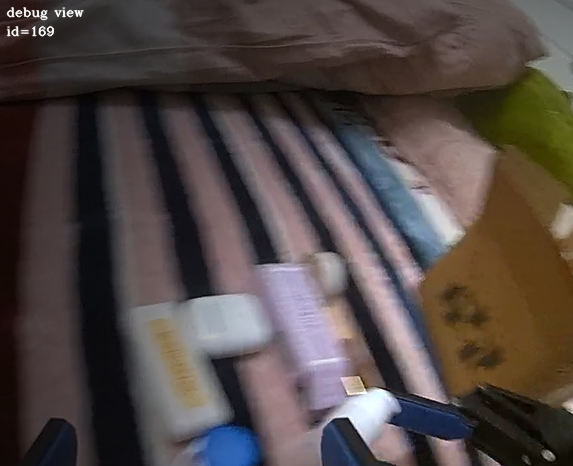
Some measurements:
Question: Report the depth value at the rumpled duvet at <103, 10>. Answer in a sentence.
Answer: The estimated depth of the rumpled duvet at <103, 10> from the camera is 0.356 m.

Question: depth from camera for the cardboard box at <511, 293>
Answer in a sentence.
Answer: From the viewpoint of this photo, the cardboard box at <511, 293> is 0.279 m away.

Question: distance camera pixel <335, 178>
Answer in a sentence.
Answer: From where the picture was taken, pixel <335, 178> is about 0.478 m away.

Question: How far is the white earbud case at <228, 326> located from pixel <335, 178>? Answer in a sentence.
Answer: The distance from the white earbud case at <228, 326> to pixel <335, 178> is 0.284 m.

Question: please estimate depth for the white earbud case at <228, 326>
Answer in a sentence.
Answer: The white earbud case at <228, 326> appears at a camera distance of 0.239 m.

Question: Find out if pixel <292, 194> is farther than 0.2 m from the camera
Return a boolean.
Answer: True

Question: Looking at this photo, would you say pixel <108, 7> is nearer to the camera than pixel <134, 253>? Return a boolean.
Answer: False

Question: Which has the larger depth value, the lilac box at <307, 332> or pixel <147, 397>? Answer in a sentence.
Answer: In terms of distance to the camera, between the lilac box at <307, 332> and pixel <147, 397> the larger belongs to the lilac box at <307, 332>.

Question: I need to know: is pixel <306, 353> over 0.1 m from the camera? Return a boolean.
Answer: True

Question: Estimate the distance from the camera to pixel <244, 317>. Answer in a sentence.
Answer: From the viewpoint of this photo, pixel <244, 317> is 0.250 m away.

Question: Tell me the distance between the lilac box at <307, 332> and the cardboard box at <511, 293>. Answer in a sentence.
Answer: From the lilac box at <307, 332> to the cardboard box at <511, 293> it is 0.169 m.

